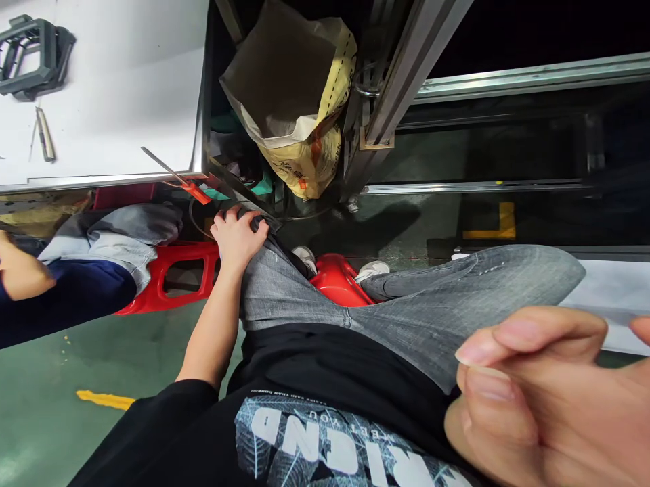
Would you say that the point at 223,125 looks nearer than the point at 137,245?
No

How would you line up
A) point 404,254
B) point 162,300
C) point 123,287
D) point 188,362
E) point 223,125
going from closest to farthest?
point 188,362 < point 123,287 < point 162,300 < point 223,125 < point 404,254

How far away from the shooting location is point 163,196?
977mm

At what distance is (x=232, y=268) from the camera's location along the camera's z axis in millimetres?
355

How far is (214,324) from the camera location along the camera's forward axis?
323mm

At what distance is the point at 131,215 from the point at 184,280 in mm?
699

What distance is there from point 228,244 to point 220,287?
4.06 inches

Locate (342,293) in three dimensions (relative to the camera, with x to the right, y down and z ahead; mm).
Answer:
(36, 150, 518)

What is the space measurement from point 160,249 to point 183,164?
791mm

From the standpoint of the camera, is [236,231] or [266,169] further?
[266,169]

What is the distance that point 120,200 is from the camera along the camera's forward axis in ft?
2.34

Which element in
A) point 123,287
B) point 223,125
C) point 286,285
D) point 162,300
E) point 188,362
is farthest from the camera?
point 223,125

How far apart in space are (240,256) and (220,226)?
98 millimetres

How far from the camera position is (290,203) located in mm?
1031

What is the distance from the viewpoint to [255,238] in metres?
0.38

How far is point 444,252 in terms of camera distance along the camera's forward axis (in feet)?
3.59

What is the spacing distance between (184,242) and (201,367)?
2.839ft

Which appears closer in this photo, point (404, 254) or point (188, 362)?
point (188, 362)

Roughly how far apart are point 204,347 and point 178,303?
553 mm

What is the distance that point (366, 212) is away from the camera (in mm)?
1073

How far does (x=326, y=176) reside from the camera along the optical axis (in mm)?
899

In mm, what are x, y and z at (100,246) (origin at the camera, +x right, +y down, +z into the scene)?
(-629, 14, 475)

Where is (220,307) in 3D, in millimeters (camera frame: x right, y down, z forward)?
(-175, 146, 336)
